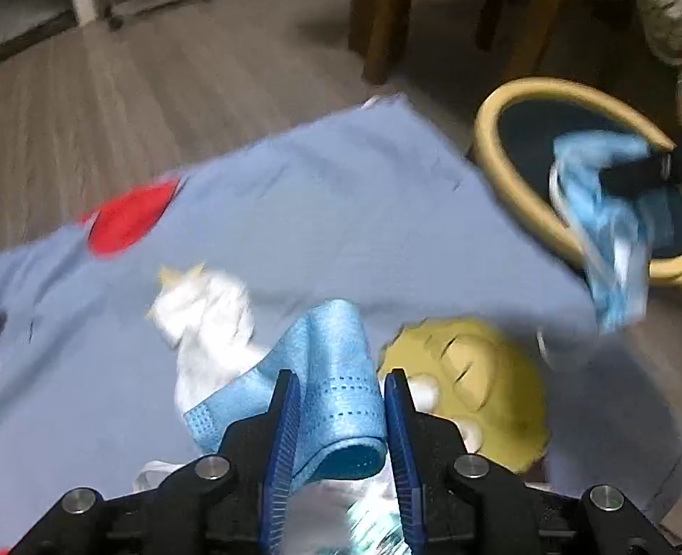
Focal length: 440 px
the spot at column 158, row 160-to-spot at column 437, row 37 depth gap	29.0cm
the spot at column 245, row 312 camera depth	28.0cm
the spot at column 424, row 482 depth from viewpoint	7.4cm
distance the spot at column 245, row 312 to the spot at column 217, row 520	22.0cm
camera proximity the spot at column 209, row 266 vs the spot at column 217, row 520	the spot at column 217, row 520
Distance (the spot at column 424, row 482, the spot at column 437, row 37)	115.7cm
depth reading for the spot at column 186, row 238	32.0cm
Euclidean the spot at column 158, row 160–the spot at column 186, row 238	47.3cm
